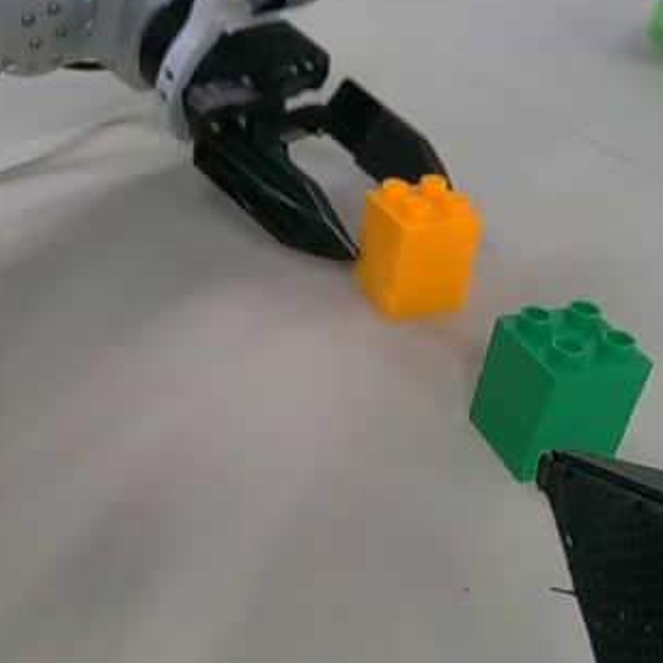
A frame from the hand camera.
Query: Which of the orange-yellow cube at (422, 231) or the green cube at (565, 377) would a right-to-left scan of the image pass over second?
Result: the orange-yellow cube
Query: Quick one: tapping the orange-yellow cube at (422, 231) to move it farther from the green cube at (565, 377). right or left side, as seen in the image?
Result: right
